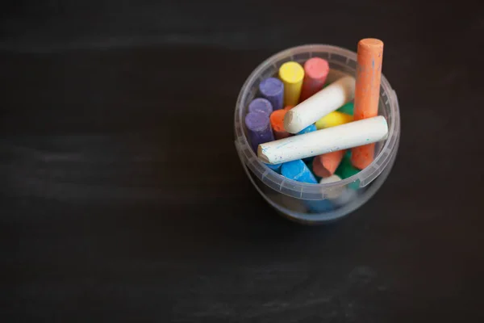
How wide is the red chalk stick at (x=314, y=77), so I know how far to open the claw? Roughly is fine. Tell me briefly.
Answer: A grasp on the red chalk stick at (x=314, y=77) requires a jaw opening of about 0.02m.
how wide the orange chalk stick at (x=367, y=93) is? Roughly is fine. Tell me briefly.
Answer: The real width of the orange chalk stick at (x=367, y=93) is roughly 0.02m.
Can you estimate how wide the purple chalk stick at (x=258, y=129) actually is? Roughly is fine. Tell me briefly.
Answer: The estimated width of the purple chalk stick at (x=258, y=129) is 0.02m.
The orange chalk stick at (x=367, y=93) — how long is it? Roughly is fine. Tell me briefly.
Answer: From one end to the other, the orange chalk stick at (x=367, y=93) is roughly 0.10m.
